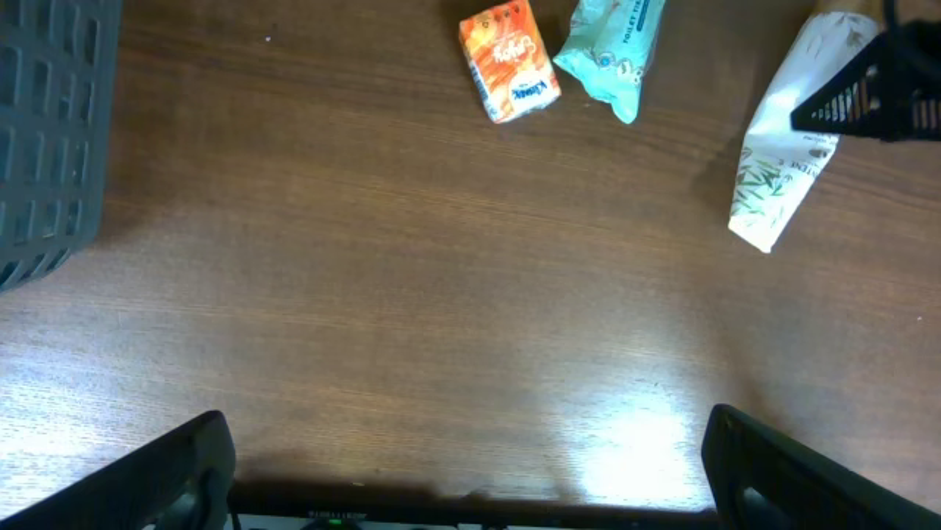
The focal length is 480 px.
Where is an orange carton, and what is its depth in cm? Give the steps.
Pixel: (502, 41)
Edge pixels: (472, 74), (544, 48)
Apparent span = √((544 − 472)² + (74 − 48)²) = 77 px
True span ≈ 5.5 cm
Distance = focal length × true span ÷ apparent span = 480 × 5.5 ÷ 77 = 34.3 cm
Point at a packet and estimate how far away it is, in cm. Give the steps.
Pixel: (606, 53)
Edge pixels: (566, 42), (649, 62)
Apparent span = √((649 − 566)² + (62 − 42)²) = 85 px
True span ≈ 6.3 cm
Distance = focal length × true span ÷ apparent span = 480 × 6.3 ÷ 85 = 35.6 cm
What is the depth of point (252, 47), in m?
0.341
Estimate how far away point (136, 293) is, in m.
0.350
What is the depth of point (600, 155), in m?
0.391
